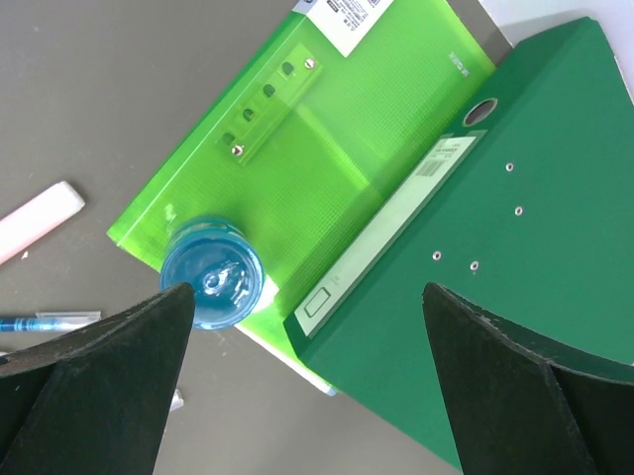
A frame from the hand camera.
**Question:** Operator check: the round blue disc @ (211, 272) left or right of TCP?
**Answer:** That's left.

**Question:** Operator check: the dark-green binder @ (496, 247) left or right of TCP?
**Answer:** That's right.

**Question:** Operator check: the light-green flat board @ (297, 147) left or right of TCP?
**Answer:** That's left.

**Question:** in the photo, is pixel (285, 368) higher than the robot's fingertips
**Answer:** No.

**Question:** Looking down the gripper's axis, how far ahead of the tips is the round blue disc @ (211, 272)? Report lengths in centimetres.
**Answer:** 6.0 centimetres forward.

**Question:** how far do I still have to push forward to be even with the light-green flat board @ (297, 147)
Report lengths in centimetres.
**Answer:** Roughly 17.7 centimetres.

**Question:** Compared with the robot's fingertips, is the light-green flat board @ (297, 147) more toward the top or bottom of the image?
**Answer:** The light-green flat board @ (297, 147) is nearer the top of the image than the robot's fingertips.

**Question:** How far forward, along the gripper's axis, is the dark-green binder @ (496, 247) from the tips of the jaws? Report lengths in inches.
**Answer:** Estimated 3.9 inches.

